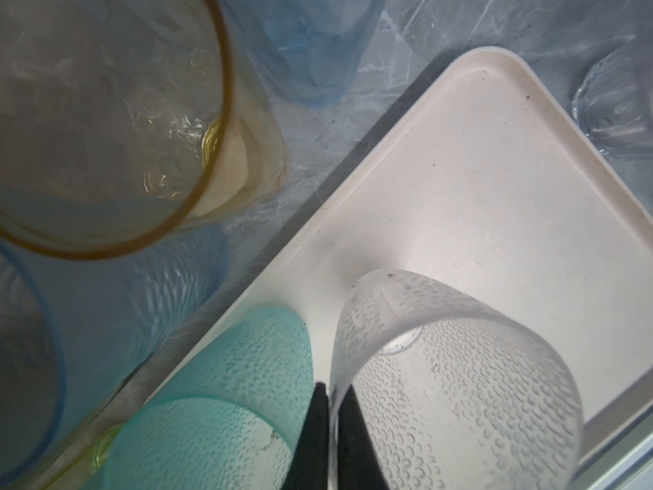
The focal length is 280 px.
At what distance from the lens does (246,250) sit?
0.708ft

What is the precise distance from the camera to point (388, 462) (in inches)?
4.53

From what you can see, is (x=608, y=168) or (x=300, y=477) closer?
(x=300, y=477)

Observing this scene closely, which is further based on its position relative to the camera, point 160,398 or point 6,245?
point 160,398

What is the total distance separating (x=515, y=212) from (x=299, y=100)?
6.77 inches

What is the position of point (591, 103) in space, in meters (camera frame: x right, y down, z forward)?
(0.178, -0.089, 0.181)

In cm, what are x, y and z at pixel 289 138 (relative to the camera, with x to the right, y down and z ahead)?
(-2.7, -7.2, 20.2)

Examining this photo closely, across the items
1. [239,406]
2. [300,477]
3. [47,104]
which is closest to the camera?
[300,477]

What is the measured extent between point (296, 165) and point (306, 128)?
2.5 centimetres

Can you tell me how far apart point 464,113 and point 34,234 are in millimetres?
222

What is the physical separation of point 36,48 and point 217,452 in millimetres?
280

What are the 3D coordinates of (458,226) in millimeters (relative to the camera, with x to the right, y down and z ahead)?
(97, -13, 201)

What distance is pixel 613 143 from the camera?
0.177 meters

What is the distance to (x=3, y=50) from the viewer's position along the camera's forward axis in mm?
204

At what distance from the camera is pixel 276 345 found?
0.152m

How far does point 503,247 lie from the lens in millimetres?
202

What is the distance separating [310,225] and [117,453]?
0.142 metres

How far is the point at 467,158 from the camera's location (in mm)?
194

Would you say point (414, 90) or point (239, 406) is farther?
point (414, 90)

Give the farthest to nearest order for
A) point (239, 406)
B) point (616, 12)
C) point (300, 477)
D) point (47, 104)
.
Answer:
1. point (47, 104)
2. point (616, 12)
3. point (239, 406)
4. point (300, 477)

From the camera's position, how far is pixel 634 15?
177 mm

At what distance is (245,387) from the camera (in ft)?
0.370

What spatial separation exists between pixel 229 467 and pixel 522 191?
0.227m
